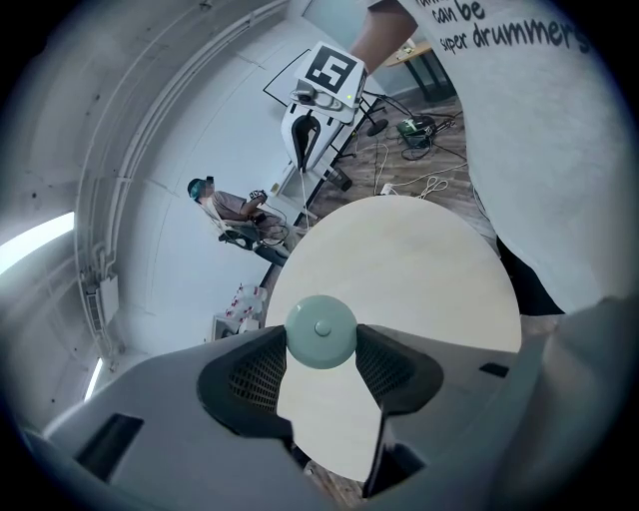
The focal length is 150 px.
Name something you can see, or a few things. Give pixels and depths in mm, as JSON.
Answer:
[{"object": "round tape measure", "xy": [321, 329], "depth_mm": 83}]

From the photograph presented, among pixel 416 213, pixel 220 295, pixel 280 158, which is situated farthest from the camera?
pixel 220 295

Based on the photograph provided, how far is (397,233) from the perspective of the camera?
1.357 feet

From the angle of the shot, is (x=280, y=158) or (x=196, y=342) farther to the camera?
(x=196, y=342)

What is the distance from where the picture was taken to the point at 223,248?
7.965 feet

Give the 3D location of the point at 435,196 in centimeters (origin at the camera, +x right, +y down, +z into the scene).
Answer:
(99.5, -48.9, 105.2)

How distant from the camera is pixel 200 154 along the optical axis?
171.3cm

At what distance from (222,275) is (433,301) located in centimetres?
315.3

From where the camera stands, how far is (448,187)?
0.976m

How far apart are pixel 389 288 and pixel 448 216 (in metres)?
0.248

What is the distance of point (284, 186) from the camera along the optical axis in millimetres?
1991

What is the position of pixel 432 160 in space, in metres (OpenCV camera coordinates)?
(1.144, -0.939, 1.159)

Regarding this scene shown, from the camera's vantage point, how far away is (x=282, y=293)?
801 millimetres

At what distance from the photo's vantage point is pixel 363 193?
5.931 feet

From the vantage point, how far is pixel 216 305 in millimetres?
2756

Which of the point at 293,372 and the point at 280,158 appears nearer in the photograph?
the point at 293,372

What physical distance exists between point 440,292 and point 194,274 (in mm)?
3349

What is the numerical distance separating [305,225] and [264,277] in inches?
54.36
